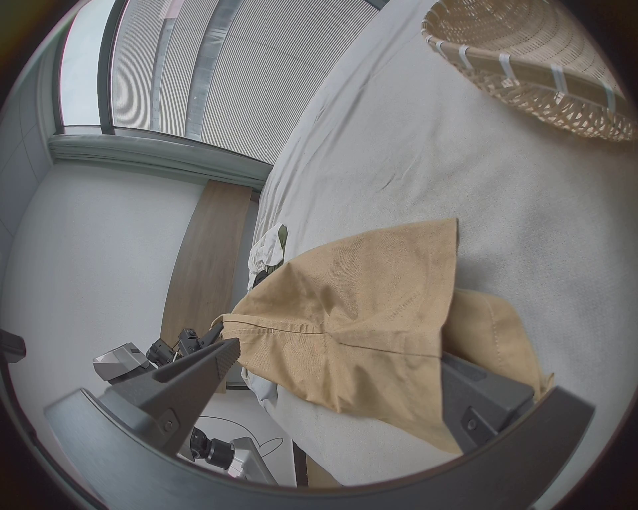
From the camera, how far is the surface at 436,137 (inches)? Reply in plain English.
That's 5.8 in.

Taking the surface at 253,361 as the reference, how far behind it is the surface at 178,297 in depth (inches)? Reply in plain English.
Something like 24.5 in.

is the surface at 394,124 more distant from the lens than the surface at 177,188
No

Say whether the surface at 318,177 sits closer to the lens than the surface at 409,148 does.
No

